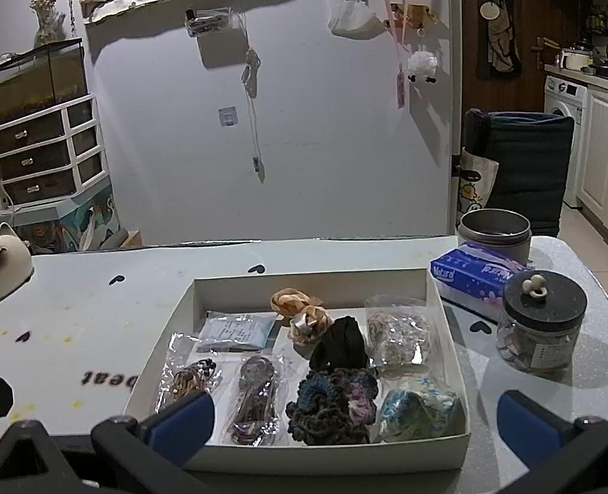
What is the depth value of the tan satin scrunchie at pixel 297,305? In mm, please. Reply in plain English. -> Around 541 mm.
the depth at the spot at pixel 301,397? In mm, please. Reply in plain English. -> The spot at pixel 301,397 sits about 392 mm away.
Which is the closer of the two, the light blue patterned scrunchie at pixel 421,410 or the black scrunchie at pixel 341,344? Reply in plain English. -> That's the light blue patterned scrunchie.
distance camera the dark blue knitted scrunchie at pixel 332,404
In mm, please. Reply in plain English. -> It's roughly 362 mm from the lens.
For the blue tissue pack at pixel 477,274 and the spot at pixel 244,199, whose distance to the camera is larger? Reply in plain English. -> I'd go with the spot at pixel 244,199.
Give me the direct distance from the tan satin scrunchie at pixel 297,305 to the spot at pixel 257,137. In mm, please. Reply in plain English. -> Best guess: 896 mm.
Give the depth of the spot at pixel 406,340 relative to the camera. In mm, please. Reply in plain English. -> It's about 458 mm away.
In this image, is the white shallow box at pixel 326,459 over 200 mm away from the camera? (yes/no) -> Yes.
